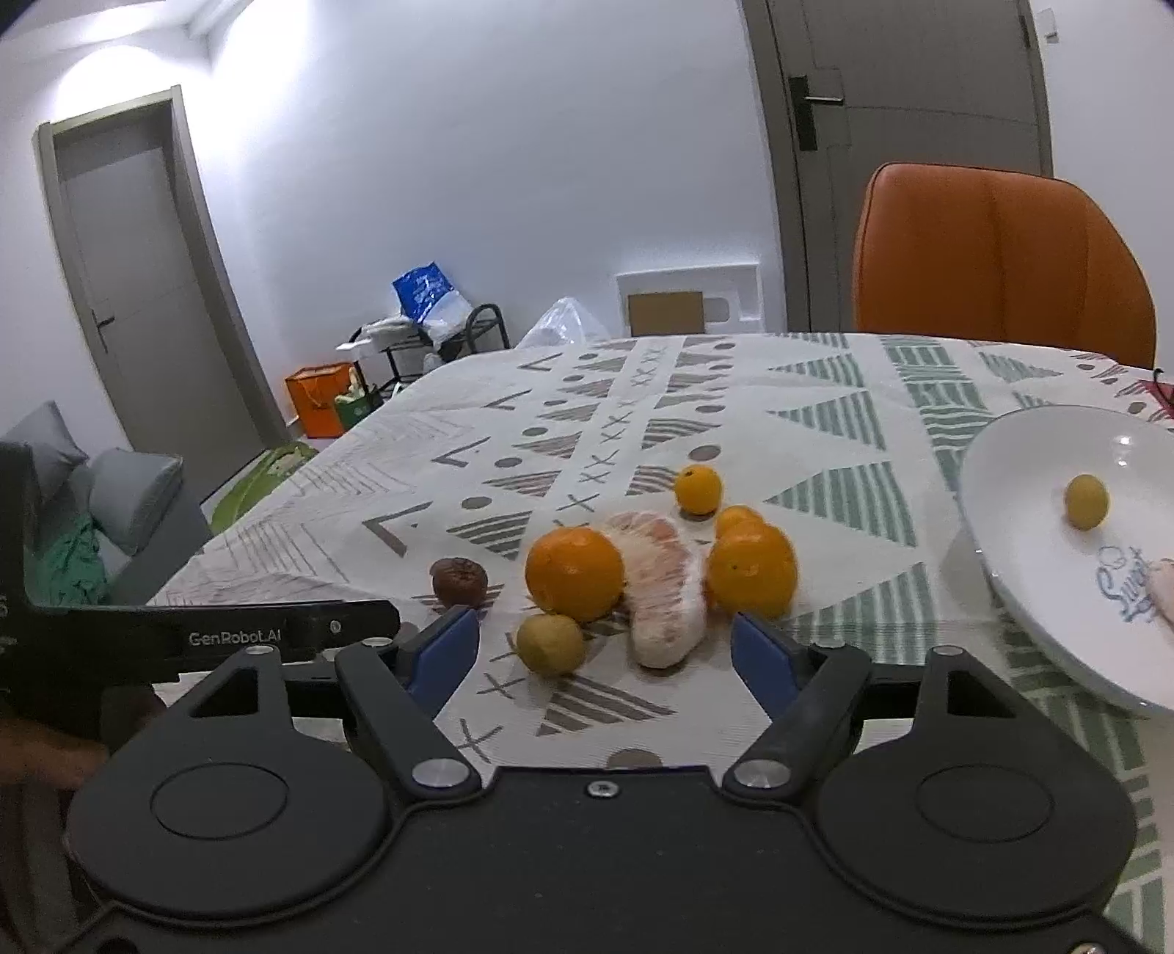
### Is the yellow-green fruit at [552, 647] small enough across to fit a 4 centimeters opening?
yes

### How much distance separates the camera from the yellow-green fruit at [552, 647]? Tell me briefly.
The range from the camera to the yellow-green fruit at [552, 647] is 0.202 meters.

